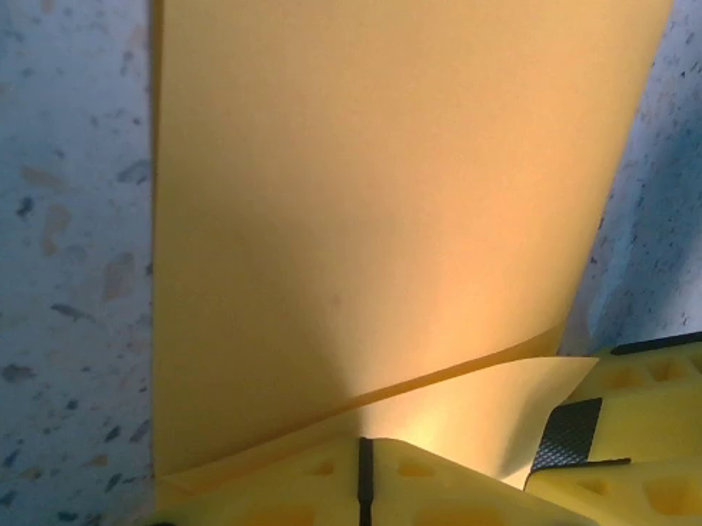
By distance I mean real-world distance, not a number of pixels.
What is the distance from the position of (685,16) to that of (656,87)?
16mm

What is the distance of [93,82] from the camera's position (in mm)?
50

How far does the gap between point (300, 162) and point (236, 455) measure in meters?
0.04

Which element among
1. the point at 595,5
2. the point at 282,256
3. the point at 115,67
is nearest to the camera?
the point at 115,67

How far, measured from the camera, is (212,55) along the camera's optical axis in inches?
2.19

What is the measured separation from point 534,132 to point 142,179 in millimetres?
67

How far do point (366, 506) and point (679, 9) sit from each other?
11.8cm

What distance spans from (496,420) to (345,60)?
9.1 cm

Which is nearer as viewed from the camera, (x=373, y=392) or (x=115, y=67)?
(x=115, y=67)

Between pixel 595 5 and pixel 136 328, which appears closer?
pixel 136 328

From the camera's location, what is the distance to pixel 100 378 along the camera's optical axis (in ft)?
0.20

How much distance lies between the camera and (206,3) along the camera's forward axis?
2.11 inches

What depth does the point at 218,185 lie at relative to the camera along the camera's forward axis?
0.06 metres

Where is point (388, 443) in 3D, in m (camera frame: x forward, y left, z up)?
(0.085, -0.006, -0.028)

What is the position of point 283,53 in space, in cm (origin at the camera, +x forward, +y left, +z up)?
(6.0, 0.7, 2.3)

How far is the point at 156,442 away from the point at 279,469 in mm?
18

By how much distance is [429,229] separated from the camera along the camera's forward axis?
0.09 m

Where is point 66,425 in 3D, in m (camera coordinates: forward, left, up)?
(0.061, 0.031, -0.018)

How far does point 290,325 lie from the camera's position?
7.6 centimetres

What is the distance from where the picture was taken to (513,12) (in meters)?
0.08

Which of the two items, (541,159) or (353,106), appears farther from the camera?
(541,159)

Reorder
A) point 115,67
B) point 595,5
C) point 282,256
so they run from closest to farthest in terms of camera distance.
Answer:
point 115,67 → point 282,256 → point 595,5

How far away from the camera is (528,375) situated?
0.13m
